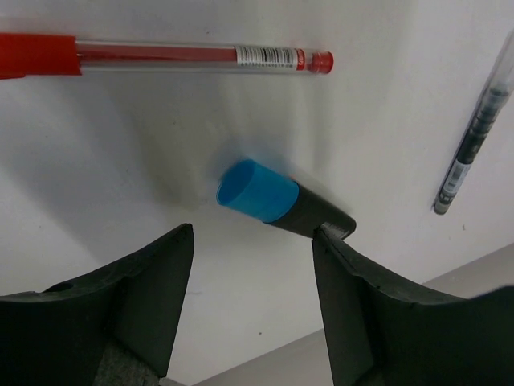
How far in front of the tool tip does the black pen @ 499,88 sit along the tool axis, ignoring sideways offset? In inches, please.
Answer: 2.7
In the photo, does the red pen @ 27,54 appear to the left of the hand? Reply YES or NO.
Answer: YES.
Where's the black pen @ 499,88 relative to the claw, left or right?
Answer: right
